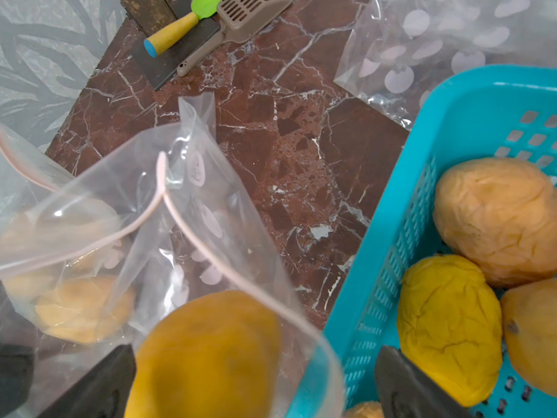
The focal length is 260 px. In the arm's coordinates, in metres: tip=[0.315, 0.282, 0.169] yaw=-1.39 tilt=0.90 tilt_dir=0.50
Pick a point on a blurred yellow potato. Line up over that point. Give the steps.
Blurred yellow potato: at (208, 367)
Spot straight below the gripper: (319, 336)
Error right in the picture: about -0.019 m
Error up in the picture: about -0.004 m
Picture right, in the arm's axes = (cos(yaw), sin(yaw)) = (cos(-1.39), sin(-1.39)) = (0.180, -0.984)
Picture up, in the arm's axes = (-sin(yaw), cos(yaw)) = (0.984, 0.180)
Move = error right * picture right + error up * picture up = -0.019 * (0.180, -0.984) + (-0.004) * (0.984, 0.180) = (-0.007, 0.018) m
New position = tip + move = (0.315, 0.282) + (-0.007, 0.018) = (0.308, 0.300) m
Distance to move = sqrt((-0.007)^2 + 0.018^2) = 0.019 m
Already lined up (within 0.02 m)? 0.019 < 0.02, so yes
